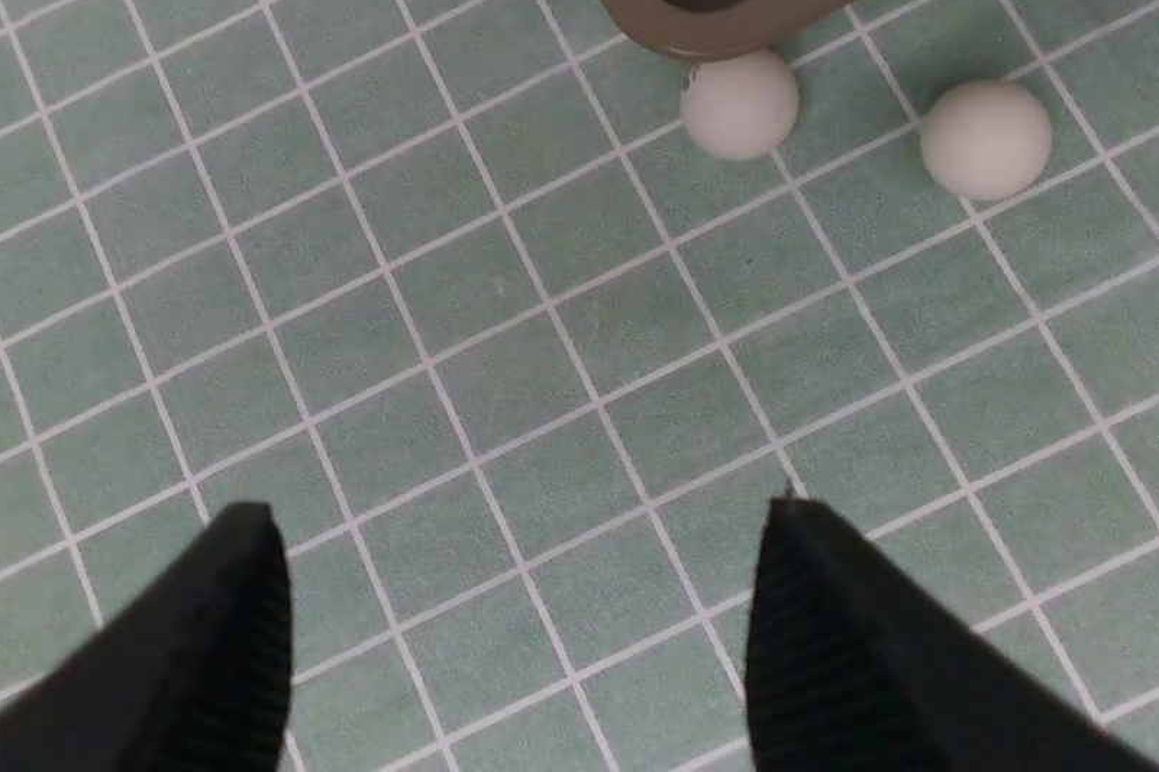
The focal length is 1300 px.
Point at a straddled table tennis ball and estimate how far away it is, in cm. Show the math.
Position in the image: (987, 122)
Edge pixels: (985, 80), (985, 200)
Size in the image = 200 − 80 = 120 px
Physical size ≈ 3.9 cm
Depth = focal length × physical size ÷ size in the image = 1300 × 3.9 ÷ 120 = 42.2 cm
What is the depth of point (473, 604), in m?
0.444
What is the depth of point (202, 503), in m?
0.467
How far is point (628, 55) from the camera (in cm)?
48.2
